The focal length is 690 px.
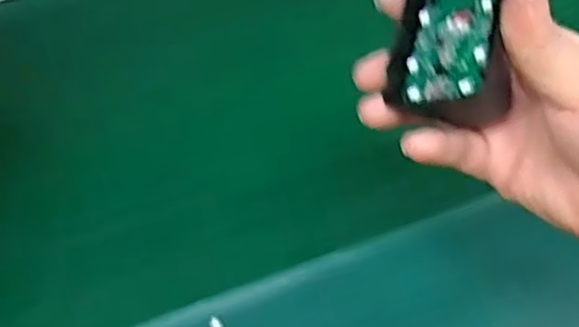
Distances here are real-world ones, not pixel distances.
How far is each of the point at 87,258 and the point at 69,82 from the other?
0.128 meters

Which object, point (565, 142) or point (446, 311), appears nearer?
point (565, 142)

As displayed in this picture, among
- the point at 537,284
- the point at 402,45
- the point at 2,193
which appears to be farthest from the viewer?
the point at 2,193

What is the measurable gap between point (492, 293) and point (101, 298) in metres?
0.258

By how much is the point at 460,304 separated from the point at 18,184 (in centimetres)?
29.6

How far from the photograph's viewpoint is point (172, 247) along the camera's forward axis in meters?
0.514

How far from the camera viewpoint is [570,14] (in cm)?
143.9

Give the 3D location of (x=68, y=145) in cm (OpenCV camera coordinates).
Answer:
(-15.7, -1.2, 48.8)

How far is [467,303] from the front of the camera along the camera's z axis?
1.337ft

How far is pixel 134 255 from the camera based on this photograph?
1.614 ft

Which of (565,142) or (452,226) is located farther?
(452,226)

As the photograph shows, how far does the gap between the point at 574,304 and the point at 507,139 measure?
0.489 feet

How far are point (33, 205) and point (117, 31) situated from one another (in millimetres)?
150

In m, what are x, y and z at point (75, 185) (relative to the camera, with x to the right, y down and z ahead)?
(-0.151, 0.016, 0.481)

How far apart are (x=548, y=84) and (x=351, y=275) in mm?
204

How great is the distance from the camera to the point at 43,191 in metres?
0.466

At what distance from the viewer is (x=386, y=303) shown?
16.41 inches

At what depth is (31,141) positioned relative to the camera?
0.472 metres

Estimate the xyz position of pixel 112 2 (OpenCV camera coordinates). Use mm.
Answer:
(-134, -121, 526)

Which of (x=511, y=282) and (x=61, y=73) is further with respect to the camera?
(x=61, y=73)

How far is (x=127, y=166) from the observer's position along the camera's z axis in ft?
1.672

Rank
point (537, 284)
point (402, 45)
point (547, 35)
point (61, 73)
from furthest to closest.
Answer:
point (61, 73), point (537, 284), point (402, 45), point (547, 35)

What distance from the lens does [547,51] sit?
24.6 cm
